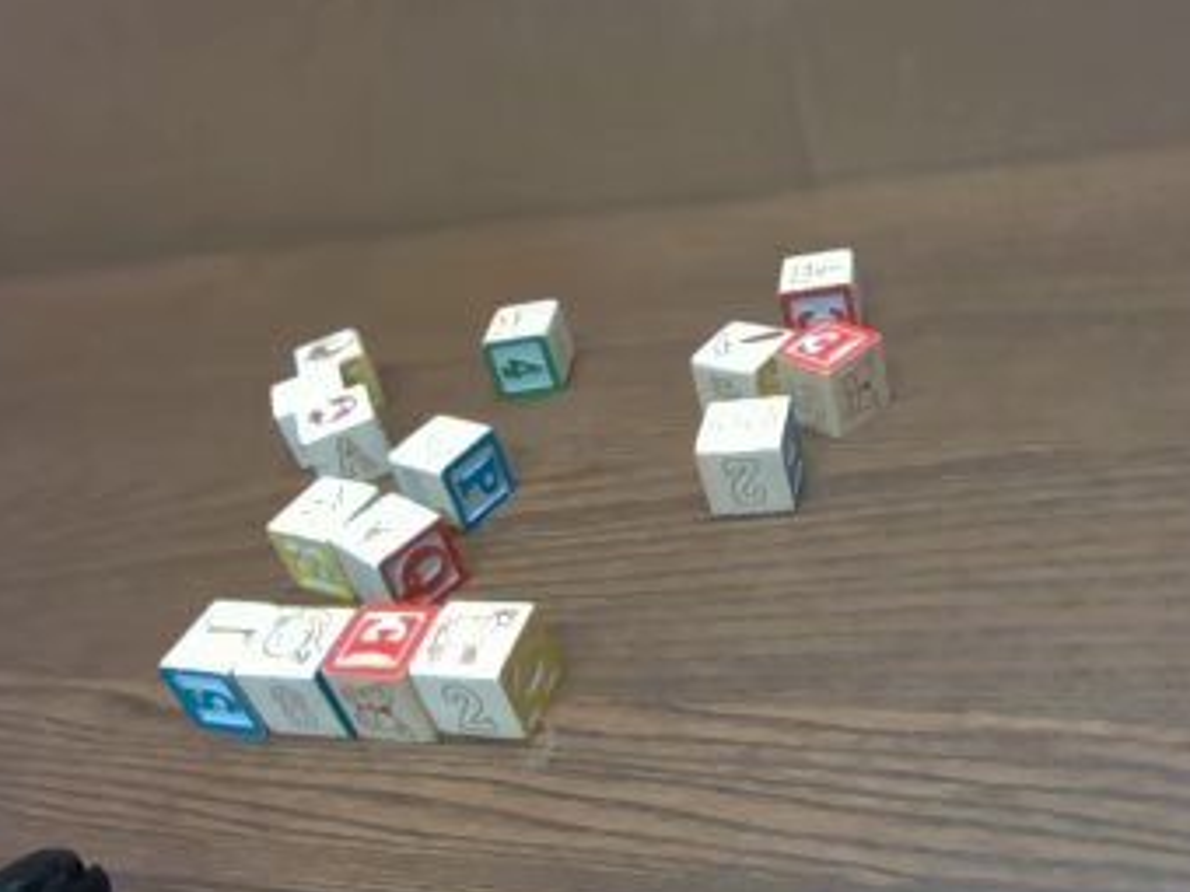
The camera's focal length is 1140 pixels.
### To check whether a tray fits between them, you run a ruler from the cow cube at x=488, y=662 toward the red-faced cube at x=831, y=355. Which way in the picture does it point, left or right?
Right.

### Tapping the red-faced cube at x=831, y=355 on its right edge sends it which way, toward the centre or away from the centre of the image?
Toward the centre.

